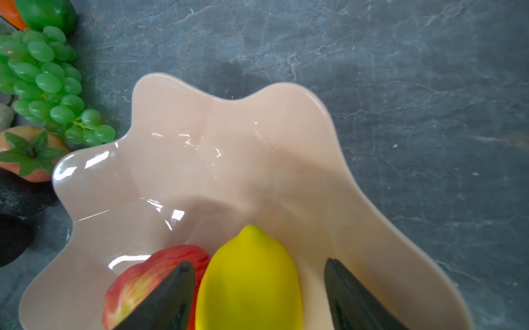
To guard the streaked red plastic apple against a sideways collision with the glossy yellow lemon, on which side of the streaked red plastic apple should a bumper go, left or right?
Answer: right
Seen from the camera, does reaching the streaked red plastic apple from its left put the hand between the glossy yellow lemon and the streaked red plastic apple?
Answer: no
